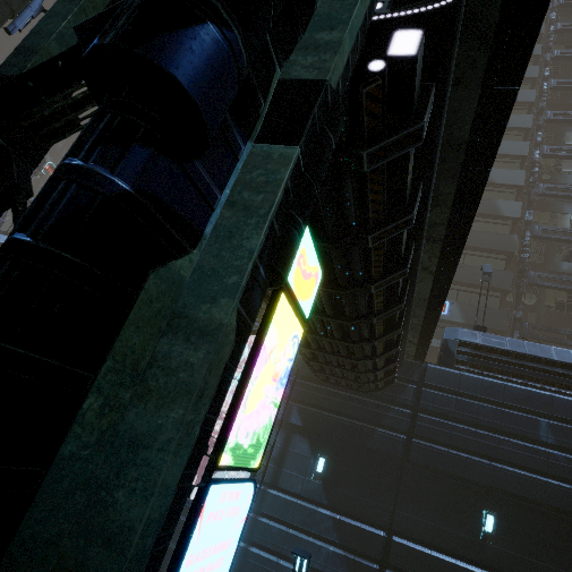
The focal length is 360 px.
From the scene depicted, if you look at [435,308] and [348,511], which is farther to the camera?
[348,511]

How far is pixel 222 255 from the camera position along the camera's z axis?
1.80 m

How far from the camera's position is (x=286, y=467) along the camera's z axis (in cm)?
1303

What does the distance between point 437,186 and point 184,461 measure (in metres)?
5.86

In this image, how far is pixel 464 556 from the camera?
10.5 metres

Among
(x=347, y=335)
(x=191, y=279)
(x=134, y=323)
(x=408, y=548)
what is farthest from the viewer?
(x=408, y=548)

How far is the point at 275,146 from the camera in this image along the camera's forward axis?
6.91 ft

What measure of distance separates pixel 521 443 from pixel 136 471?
45.4 ft

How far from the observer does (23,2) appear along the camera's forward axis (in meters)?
9.56

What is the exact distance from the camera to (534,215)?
94.8 feet

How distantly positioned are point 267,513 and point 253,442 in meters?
12.0

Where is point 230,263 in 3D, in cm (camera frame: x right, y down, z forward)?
(-26, -10, 177)

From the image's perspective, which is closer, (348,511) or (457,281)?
(348,511)

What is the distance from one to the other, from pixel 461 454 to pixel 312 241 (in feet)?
39.8

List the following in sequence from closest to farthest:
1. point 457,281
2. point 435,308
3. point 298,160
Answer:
point 298,160 < point 435,308 < point 457,281

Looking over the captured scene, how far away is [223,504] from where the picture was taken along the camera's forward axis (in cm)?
220

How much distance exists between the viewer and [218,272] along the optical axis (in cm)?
176

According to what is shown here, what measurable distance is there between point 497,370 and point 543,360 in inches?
62.6

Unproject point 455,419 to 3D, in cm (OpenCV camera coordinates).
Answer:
(605, 477, 1226)

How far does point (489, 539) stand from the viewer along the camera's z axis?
1052 centimetres

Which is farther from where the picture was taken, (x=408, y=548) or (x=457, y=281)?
(x=457, y=281)

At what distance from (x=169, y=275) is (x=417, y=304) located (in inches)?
374

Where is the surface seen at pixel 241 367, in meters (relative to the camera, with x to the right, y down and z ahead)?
(-1.83, 3.47, 15.13)
